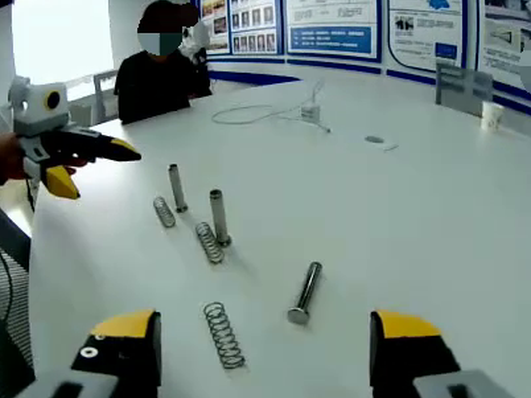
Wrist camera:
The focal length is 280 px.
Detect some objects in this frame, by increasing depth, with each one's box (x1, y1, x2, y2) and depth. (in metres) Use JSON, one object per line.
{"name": "metal spring", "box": [202, 301, 246, 370], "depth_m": 0.169}
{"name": "metal pin", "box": [287, 262, 322, 325], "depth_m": 0.186}
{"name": "metal pin", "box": [210, 189, 231, 247], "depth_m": 0.246}
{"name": "metal spring", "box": [195, 222, 225, 263], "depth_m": 0.272}
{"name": "metal spring", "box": [153, 196, 176, 227], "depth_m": 0.312}
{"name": "metal pin", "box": [169, 164, 188, 213], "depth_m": 0.323}
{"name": "white paper cup", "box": [481, 102, 505, 131], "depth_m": 0.586}
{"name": "gray mesh chair", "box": [436, 60, 493, 116], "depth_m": 1.382}
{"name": "gray mesh chair", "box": [94, 70, 118, 124], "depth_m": 1.596}

